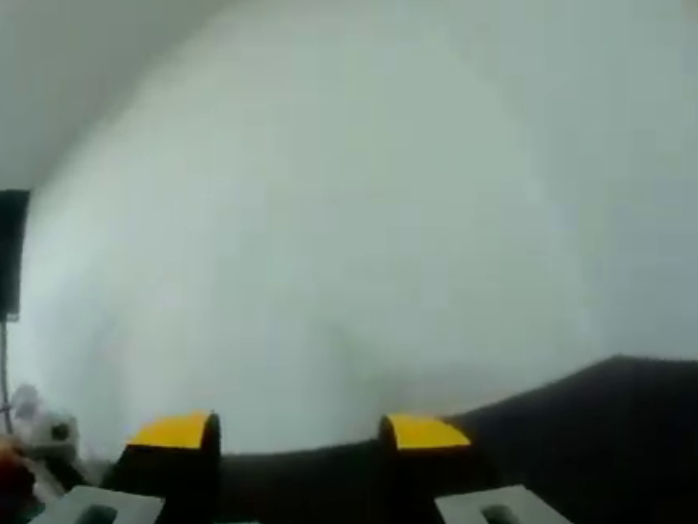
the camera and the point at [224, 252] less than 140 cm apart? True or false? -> true
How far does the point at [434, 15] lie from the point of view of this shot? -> Roughly 74.6 cm from the viewpoint.
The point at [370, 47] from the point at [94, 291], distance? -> roughly 126.8 cm
